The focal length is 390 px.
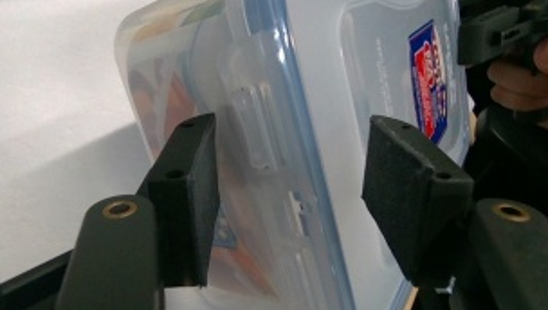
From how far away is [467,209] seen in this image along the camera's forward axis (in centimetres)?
7.8

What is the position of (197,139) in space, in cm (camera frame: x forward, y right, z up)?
(9.7, -1.9, 0.4)

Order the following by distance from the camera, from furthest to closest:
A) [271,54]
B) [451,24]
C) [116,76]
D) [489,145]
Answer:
[489,145], [451,24], [116,76], [271,54]

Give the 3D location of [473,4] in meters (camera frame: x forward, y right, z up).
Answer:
(0.267, 0.135, 0.102)

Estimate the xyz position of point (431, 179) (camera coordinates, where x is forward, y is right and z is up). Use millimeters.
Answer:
(77, 31, -5)

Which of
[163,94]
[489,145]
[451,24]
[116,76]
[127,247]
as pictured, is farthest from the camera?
[489,145]

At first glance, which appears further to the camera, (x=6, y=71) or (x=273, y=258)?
(x=6, y=71)

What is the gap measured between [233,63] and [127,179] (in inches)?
3.16

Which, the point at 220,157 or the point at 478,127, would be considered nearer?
the point at 220,157

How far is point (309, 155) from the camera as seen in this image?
0.10 metres

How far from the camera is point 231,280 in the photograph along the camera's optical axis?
5.59 inches

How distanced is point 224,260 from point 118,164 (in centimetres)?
5.9

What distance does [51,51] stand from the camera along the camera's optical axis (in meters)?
0.16

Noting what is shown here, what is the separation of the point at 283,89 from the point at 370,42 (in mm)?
81

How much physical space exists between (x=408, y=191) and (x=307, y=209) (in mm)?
27

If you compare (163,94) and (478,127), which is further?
(478,127)

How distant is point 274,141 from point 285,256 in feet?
0.12

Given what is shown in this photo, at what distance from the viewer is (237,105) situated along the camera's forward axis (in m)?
0.11

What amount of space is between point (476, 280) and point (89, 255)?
6.9 cm

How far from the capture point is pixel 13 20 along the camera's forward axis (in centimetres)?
15.9

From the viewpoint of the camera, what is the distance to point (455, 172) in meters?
0.08

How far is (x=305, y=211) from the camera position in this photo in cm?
10.3

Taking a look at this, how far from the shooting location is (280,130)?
9.9cm
